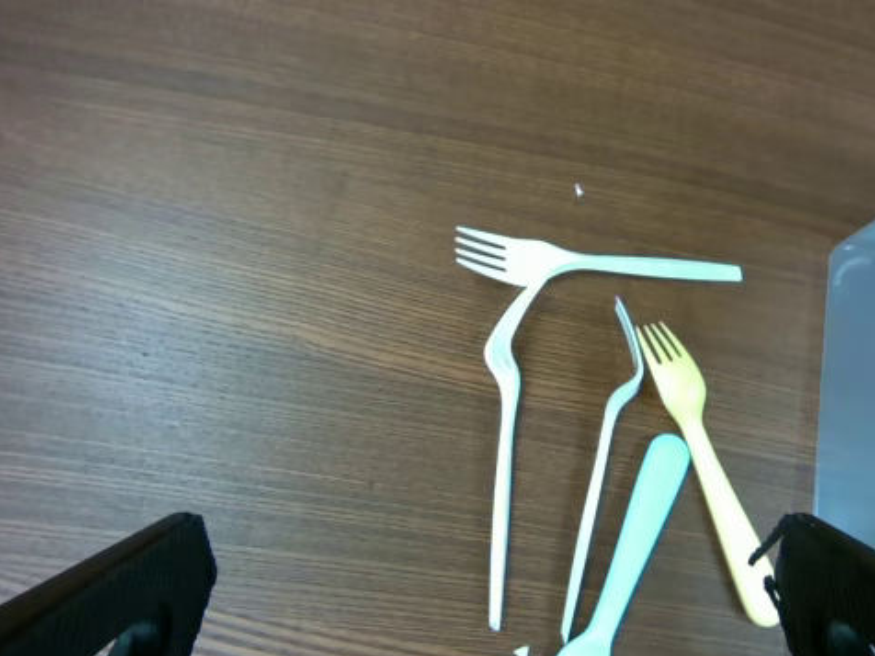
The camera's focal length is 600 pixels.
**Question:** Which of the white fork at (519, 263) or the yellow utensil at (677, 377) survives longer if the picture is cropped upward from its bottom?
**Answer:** the white fork

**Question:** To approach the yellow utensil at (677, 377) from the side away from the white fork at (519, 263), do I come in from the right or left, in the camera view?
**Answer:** right

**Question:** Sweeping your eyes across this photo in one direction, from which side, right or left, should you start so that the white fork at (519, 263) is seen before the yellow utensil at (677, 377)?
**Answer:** left

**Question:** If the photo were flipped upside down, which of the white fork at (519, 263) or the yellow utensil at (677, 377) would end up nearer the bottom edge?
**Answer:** the white fork

